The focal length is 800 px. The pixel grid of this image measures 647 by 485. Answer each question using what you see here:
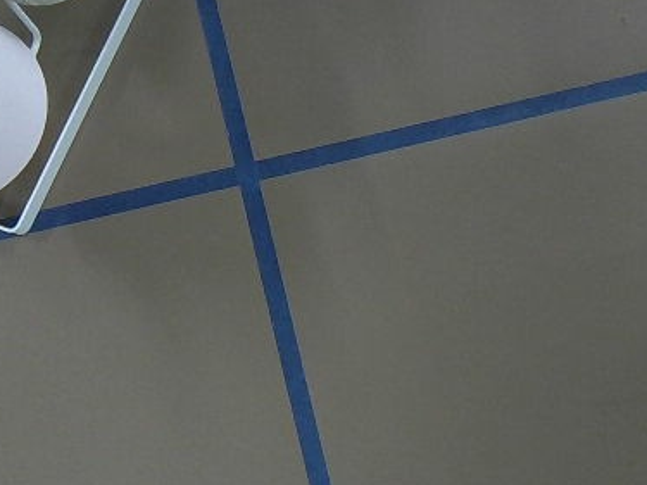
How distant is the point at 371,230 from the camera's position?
39.5cm

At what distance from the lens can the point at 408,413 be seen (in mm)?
388

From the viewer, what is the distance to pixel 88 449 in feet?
1.266

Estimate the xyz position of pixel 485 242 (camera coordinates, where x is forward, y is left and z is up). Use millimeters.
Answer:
(395, -81, 0)

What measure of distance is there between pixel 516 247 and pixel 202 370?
165 millimetres

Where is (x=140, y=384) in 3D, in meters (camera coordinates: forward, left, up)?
(0.388, 0.087, -0.068)

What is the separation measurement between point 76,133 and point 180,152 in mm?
51

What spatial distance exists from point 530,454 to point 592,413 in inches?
1.46

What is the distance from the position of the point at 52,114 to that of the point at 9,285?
85 millimetres

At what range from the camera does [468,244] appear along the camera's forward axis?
1.296ft

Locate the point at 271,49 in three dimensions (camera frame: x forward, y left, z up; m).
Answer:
(0.402, 0.026, 0.096)

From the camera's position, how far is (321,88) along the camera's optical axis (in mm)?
401

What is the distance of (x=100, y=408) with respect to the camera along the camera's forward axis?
1.271 feet

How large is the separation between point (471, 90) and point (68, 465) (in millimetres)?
267

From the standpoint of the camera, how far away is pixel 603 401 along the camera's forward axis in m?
0.389

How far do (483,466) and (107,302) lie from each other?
0.198 meters

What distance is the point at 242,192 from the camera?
39.6cm

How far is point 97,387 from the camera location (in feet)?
1.273
